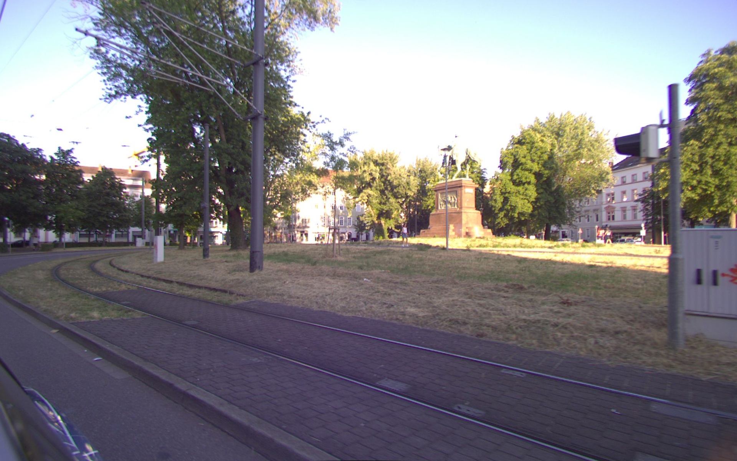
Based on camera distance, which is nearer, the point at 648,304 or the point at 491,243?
the point at 648,304

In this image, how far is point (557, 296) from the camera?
731 cm

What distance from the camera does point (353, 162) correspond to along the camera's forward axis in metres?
17.1

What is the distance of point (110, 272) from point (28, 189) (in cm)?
4125

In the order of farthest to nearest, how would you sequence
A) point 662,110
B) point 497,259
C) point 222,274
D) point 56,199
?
point 56,199 → point 497,259 → point 222,274 → point 662,110

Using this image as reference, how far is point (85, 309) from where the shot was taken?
25.5ft

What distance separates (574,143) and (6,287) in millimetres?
59407

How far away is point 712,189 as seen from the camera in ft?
97.5

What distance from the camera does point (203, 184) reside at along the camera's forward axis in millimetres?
25004

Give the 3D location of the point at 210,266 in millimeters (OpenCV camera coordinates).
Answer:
(-6063, 1423, 15286)

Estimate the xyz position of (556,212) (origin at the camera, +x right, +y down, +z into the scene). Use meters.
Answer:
(25.74, -2.16, 51.06)

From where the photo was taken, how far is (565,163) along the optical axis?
5555cm

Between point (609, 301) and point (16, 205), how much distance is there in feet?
183

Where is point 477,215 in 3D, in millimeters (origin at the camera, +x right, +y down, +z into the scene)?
(11464, -1321, 38282)

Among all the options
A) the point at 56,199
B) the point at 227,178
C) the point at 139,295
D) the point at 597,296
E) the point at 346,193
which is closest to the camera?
the point at 597,296

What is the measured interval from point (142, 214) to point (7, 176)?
2116 centimetres

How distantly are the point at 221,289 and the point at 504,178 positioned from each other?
47.1 m

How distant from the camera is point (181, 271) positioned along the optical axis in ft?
47.0

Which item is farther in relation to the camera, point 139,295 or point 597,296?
point 139,295

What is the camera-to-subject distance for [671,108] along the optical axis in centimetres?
458

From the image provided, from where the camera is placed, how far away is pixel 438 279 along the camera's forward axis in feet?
32.0

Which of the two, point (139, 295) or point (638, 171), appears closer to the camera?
point (139, 295)

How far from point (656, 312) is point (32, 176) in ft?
187
